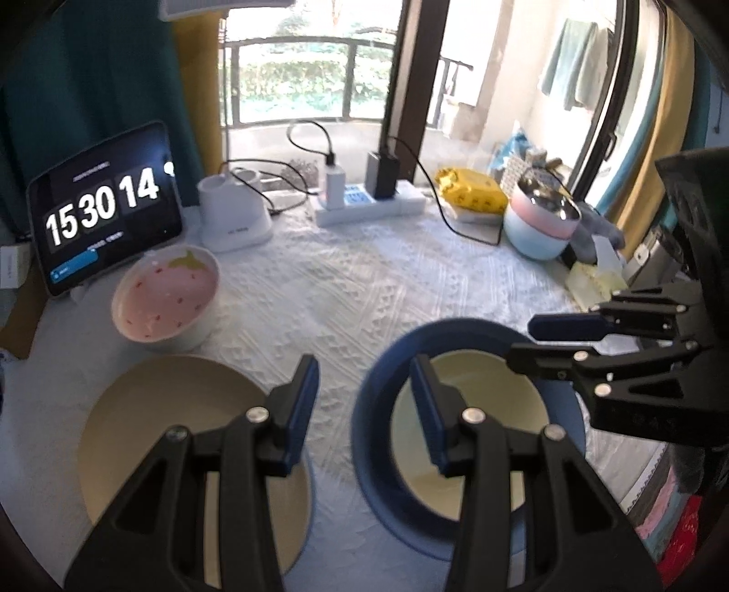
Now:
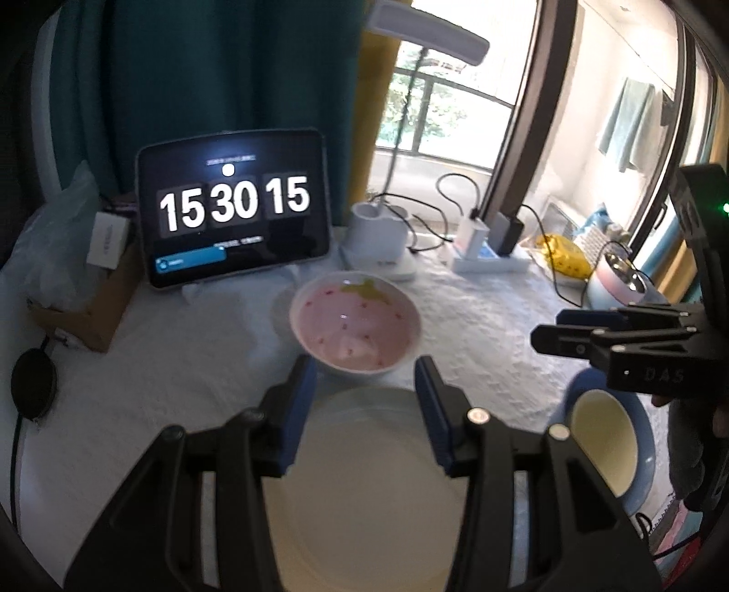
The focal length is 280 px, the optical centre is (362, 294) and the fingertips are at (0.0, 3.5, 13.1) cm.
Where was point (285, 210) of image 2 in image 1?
[138, 202]
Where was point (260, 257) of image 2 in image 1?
[126, 249]
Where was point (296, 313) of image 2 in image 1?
[121, 295]
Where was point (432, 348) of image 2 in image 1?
[266, 311]
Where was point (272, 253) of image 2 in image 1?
[135, 244]
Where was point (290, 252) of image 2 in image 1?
[150, 239]
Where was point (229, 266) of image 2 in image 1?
[104, 264]
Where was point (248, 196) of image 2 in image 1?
[107, 199]
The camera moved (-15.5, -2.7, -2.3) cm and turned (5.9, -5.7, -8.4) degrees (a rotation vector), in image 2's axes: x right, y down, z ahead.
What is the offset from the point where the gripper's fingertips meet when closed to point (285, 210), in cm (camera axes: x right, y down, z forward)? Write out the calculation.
Match in image 1: (138, 202)
Lens distortion: too large to triangulate
Estimated depth ~ 33.2 cm
Right of the camera ~ -9.7 cm
Down from the camera ~ -10.6 cm
From the fingertips = (right, down, depth) - fingertips = (-9.7, -10.6, 33.2) - (0.0, 3.5, 13.1) = (-9.7, -14.1, 20.1) cm
Between the fingers? no
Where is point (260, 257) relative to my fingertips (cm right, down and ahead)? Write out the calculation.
Match in image 1: (126, 249)
Lens distortion: too large to triangulate
Estimated depth ~ 33.0 cm
Right of the camera ~ -12.7 cm
Down from the camera ~ -4.6 cm
From the fingertips = (right, down, depth) - fingertips = (-12.7, -4.6, 33.0) - (0.0, 3.5, 13.1) = (-12.7, -8.1, 19.9) cm
Between the fingers? no
